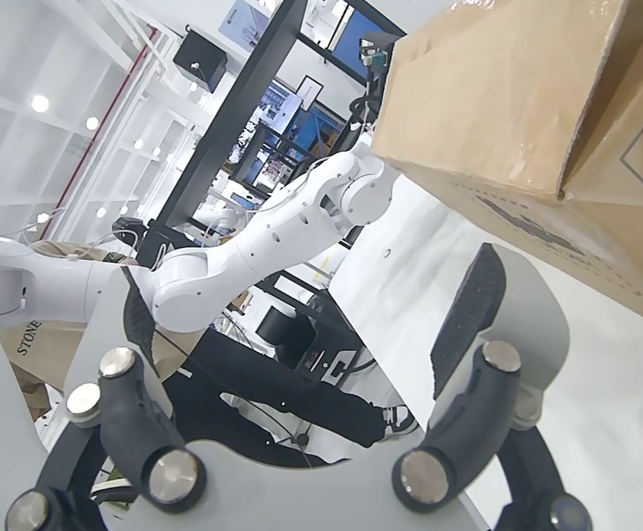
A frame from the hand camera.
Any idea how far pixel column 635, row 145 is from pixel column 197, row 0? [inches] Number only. 176.1
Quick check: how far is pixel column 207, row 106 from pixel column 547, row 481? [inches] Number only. 237.0
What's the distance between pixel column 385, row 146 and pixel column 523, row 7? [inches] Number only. 7.1
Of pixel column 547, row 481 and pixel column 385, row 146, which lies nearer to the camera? pixel column 547, row 481
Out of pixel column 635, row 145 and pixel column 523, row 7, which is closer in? pixel column 635, row 145
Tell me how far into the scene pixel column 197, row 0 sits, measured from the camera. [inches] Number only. 130.0
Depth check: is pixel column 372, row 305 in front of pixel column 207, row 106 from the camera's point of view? yes
